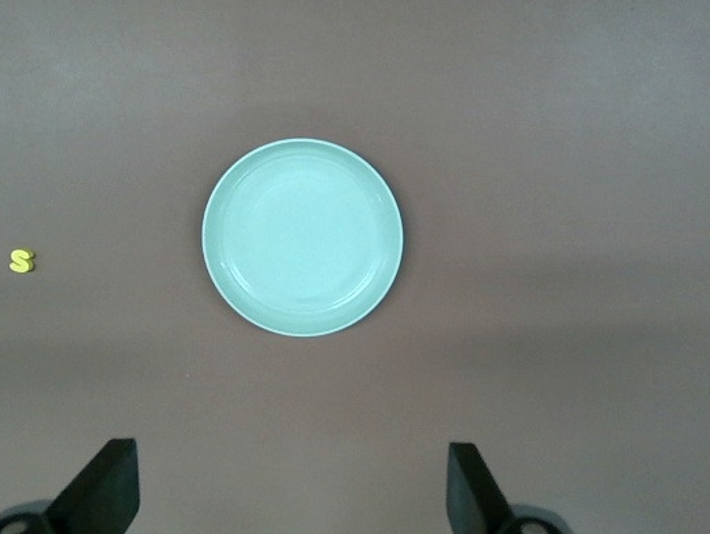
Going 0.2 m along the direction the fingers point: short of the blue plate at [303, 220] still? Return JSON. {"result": true}
